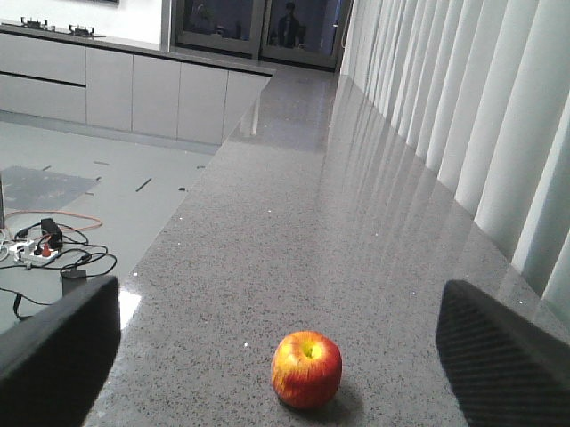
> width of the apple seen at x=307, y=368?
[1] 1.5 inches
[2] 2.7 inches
2
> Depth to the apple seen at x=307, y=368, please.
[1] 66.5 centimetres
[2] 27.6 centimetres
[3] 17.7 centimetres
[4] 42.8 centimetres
4
